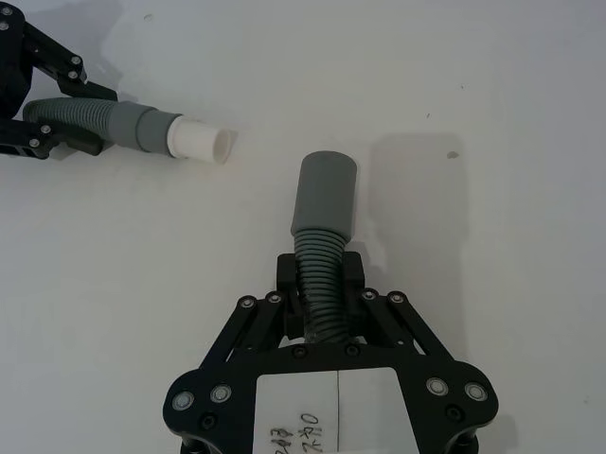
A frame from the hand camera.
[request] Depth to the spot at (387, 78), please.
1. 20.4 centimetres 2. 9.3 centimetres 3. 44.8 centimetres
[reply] 1.
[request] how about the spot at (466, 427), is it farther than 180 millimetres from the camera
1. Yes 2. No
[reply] 2.
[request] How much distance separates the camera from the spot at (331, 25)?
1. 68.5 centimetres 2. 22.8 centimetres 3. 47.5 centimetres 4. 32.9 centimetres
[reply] 2.
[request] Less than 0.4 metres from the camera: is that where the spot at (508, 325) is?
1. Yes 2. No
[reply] 1.
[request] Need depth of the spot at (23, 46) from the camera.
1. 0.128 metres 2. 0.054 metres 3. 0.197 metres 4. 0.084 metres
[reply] 3.
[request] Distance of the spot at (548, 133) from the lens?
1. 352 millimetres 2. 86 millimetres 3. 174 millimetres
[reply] 3.
